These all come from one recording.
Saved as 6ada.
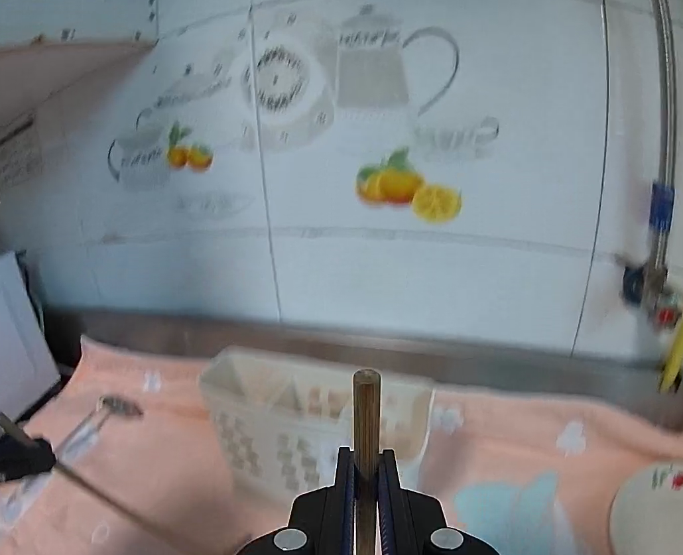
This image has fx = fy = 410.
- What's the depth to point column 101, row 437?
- Looks like 44.6 cm.
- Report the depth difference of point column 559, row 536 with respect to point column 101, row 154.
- Estimated -18.0 cm.
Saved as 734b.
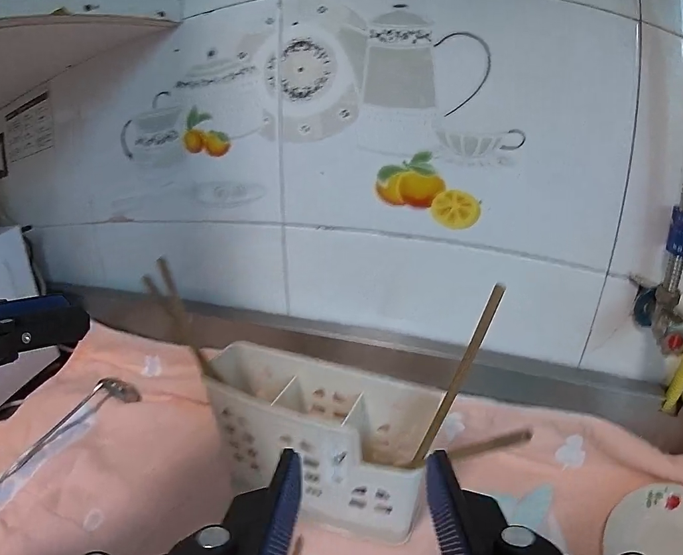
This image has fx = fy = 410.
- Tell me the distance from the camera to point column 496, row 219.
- Maybe 35.5 cm.
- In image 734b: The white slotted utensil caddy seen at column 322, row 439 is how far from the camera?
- The camera is 27.6 cm from the white slotted utensil caddy seen at column 322, row 439.
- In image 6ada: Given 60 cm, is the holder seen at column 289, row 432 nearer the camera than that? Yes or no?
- yes
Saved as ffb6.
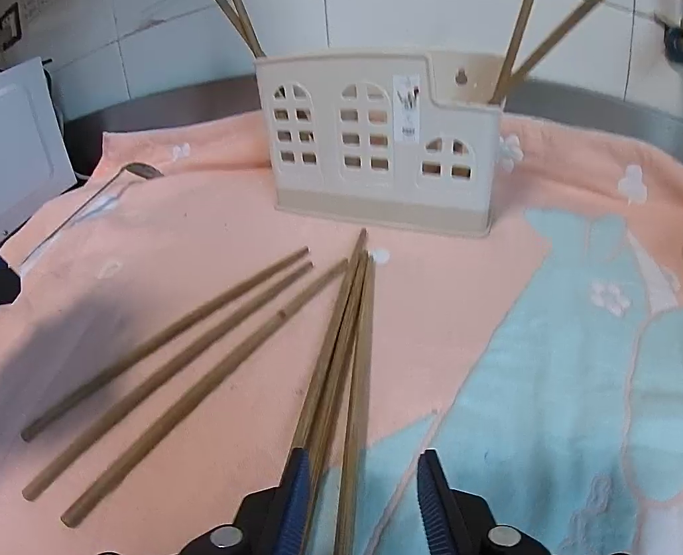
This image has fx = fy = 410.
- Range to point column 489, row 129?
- I'd say 26.4 cm.
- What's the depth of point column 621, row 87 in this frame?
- It's about 33.1 cm away.
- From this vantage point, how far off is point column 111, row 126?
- Maybe 55.5 cm.
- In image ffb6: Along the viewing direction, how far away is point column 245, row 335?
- It's about 23.8 cm away.
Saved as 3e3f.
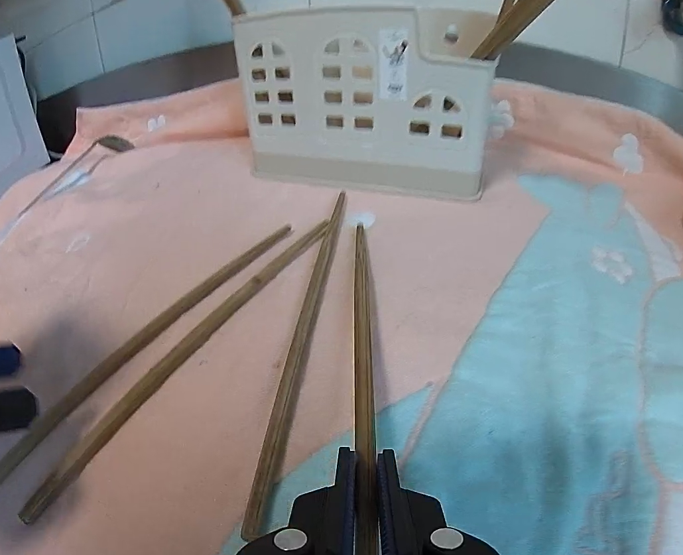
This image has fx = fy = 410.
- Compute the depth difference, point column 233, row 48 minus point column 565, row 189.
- Point column 233, row 48 is 9.7 cm farther back.
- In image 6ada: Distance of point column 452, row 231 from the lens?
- Its depth is about 37.8 cm.
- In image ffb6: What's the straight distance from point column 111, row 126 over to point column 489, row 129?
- Straight line: 57.2 cm.
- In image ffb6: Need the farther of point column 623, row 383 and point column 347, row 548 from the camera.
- Point column 623, row 383 is further away.
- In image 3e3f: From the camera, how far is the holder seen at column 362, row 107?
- 27.3 cm from the camera.
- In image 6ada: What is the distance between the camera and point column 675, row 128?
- Looks like 23.5 cm.
